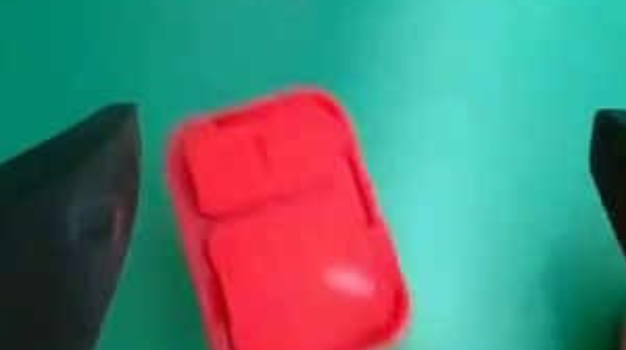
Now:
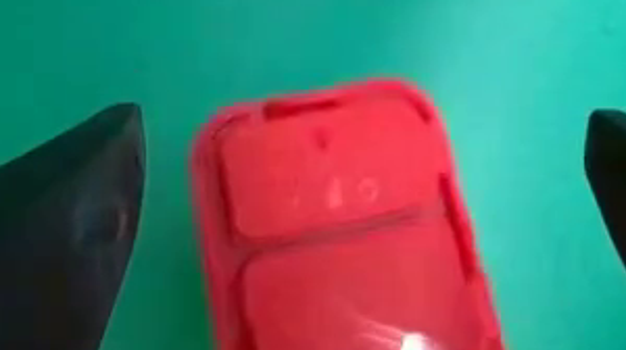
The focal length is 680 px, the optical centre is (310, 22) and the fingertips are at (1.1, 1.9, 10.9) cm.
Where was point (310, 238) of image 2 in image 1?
[258, 206]
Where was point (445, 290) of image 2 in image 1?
[356, 236]
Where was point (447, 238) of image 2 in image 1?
[354, 196]
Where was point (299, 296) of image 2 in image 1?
[253, 250]
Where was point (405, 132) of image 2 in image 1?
[320, 125]
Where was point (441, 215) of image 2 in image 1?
[354, 180]
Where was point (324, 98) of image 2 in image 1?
[259, 106]
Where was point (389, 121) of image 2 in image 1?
[306, 118]
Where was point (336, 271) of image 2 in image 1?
[279, 230]
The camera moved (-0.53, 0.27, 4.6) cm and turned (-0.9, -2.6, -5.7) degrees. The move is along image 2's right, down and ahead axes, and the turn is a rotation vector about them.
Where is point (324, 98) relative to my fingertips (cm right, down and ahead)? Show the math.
Match in image 1: (259, 106)
Lens distortion: too large to triangulate
Depth by eye: about 12.1 cm
Right of the camera = (x - centre x) * depth / focal length = (324 - 310) * 12.1 / 680 = 0.2 cm
Down from the camera = (y - centre y) * depth / focal length = (98 - 22) * 12.1 / 680 = 1.4 cm
Offset = (right, down, depth) - fingertips = (0.2, 1.4, 12.1) - (1.1, 1.9, 10.9) = (-0.9, -0.5, 1.2) cm
Would closing now pinch that exact spot? maybe
